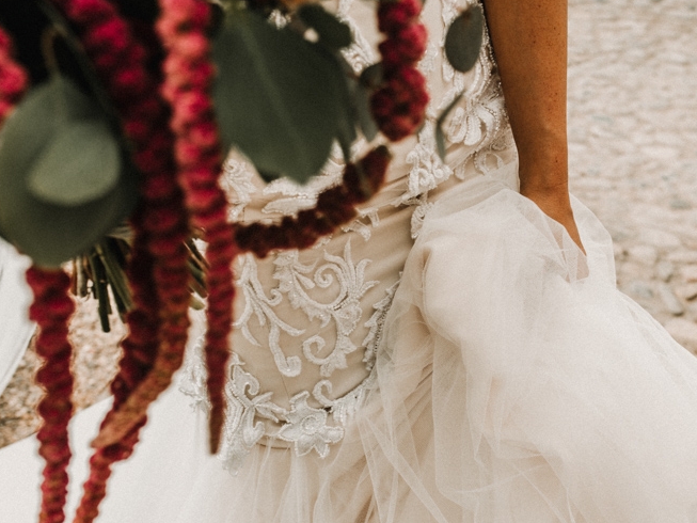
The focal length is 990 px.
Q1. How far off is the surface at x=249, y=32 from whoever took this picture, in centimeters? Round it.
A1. approximately 39 cm

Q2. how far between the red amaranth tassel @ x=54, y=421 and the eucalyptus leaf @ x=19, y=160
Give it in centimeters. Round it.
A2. approximately 13 cm

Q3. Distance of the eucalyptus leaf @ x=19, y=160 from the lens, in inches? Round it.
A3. approximately 15 in

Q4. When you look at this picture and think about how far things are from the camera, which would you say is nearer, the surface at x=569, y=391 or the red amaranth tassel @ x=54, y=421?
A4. the red amaranth tassel @ x=54, y=421

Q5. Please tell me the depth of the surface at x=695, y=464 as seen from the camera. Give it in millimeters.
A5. approximately 734 mm

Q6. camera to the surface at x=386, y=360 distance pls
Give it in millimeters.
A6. approximately 781 mm

